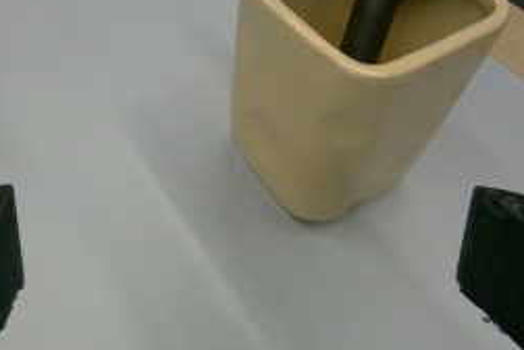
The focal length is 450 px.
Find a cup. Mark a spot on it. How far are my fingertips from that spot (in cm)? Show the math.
Where the fingertips would meet: at (236, 198), depth ≈ 11.2 cm
Cup: at (337, 117), depth ≈ 16.5 cm
Ahead = object depth - fingertip depth = 16.5 - 11.2 = 5.3 cm
Right of the fingertips ≈ 4.1 cm
Down from the fingertips ≈ -2.6 cm
Straight-line distance = √(ahead² + right² + down²) = √(5.3² + 4.1² + (-2.6)²) = 7.2 cm
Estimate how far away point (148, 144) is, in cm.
27.3
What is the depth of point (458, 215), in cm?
24.1
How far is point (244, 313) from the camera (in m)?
0.213
